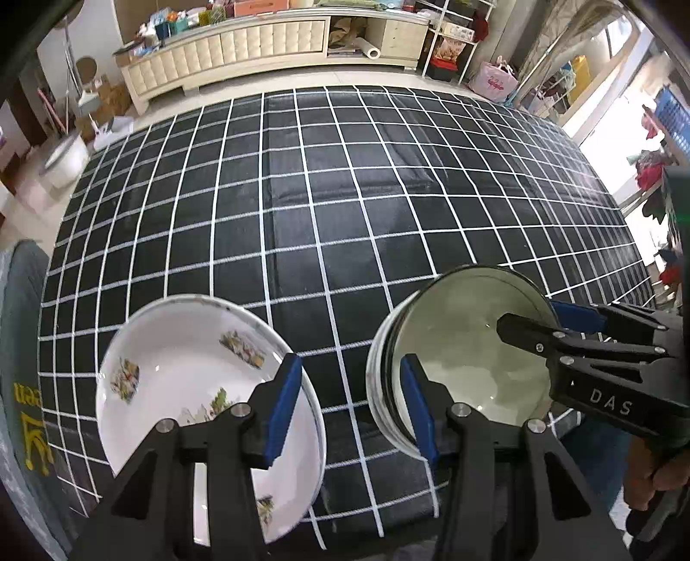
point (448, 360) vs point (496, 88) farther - point (496, 88)
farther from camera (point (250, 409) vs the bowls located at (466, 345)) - the bowls located at (466, 345)
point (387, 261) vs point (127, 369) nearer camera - point (127, 369)
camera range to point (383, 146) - 10.6 in
